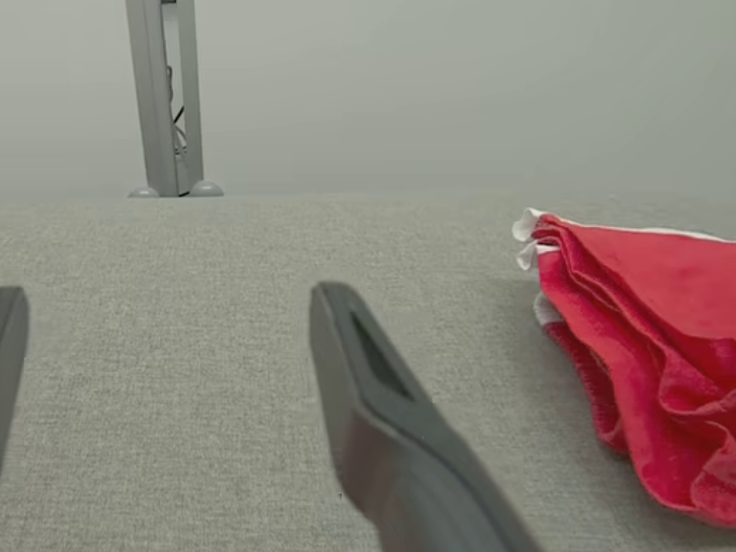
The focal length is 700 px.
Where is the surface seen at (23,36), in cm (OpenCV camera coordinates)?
(-36.1, -25.9, 67.1)

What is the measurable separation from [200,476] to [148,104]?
570 mm

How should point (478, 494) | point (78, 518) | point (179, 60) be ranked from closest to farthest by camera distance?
point (478, 494), point (78, 518), point (179, 60)

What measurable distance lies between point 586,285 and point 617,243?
0.138 ft

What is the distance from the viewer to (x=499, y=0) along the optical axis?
2.438 ft

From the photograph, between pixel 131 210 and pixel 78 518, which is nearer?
pixel 78 518

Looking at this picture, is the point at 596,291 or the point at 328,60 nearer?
the point at 596,291

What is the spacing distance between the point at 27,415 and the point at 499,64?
63.6 centimetres

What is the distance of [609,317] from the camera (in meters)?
0.31

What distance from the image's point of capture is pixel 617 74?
0.80m

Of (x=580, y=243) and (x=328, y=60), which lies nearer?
(x=580, y=243)

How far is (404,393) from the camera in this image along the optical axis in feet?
0.30

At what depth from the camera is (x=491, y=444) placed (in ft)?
1.00

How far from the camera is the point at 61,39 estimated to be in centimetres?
68.1

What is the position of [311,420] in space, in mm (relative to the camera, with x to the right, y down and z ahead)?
(-24, 61, 300)

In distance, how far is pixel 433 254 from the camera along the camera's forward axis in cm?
43.3

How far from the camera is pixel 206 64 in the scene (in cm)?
73.2

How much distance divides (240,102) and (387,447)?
0.72 m

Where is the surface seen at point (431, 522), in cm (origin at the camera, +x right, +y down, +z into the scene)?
(0.6, 2.5, 7.5)

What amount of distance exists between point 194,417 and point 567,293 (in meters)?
0.17

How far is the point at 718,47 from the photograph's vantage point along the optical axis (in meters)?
0.80

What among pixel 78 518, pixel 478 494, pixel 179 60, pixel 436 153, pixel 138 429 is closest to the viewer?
pixel 478 494

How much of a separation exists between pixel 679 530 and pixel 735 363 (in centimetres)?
6.2
